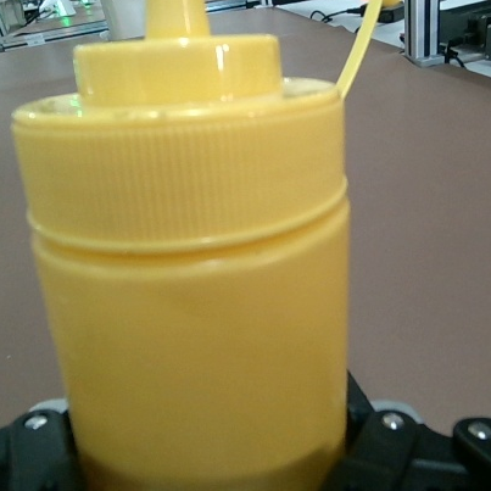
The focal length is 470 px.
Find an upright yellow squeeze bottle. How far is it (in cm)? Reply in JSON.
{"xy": [195, 272], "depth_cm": 7.9}
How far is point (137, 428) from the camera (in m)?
0.09
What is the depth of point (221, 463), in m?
0.09
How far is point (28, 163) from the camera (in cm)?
8.2
